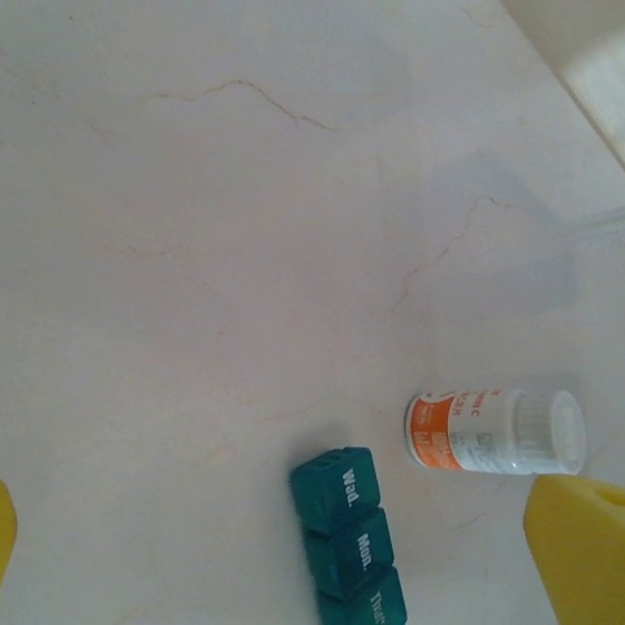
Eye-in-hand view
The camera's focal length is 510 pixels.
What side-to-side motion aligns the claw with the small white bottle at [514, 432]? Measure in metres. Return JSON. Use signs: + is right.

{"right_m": 0.122}

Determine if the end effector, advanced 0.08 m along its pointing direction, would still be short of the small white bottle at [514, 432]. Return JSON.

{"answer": true}

